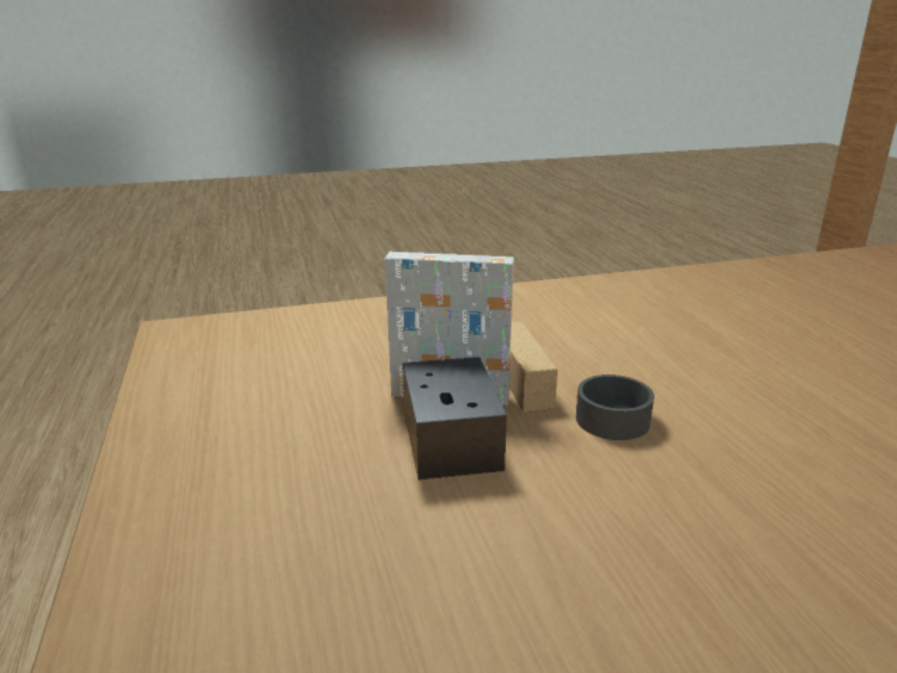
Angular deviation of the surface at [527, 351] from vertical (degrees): 90
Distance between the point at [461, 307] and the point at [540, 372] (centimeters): 8
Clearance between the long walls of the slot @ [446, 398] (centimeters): 1
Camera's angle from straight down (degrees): 65
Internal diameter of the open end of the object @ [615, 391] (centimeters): 5
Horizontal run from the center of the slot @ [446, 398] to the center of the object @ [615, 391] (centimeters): 14
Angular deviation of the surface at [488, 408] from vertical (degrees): 89
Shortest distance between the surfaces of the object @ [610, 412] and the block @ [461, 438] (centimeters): 7
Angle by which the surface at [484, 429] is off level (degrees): 90
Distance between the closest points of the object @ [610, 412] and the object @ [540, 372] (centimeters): 2
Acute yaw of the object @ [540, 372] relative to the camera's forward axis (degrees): 11
